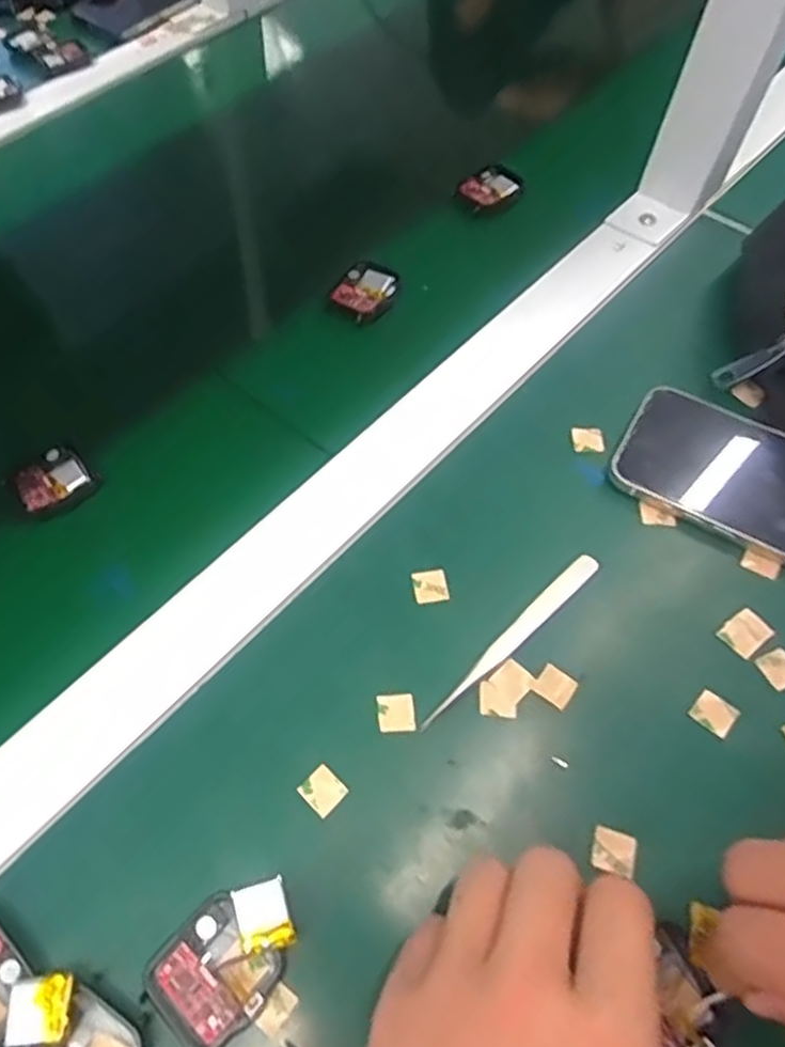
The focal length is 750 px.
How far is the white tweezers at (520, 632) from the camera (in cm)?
33.7
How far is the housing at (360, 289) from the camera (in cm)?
46.2
